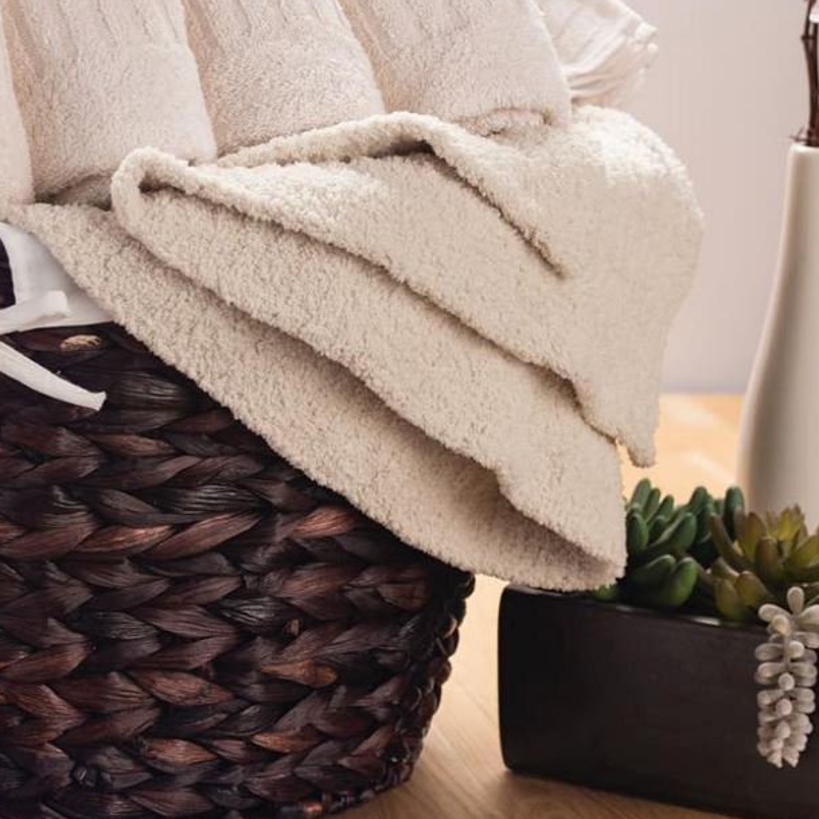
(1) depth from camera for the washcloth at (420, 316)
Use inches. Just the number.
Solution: 48.3
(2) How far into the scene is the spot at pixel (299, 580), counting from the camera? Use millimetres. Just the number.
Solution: 1256
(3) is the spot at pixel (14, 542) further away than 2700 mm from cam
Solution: no
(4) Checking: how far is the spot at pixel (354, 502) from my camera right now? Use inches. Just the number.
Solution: 48.7
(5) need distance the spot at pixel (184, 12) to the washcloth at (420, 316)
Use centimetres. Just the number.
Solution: 17.3
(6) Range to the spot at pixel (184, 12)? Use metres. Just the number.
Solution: 1.295
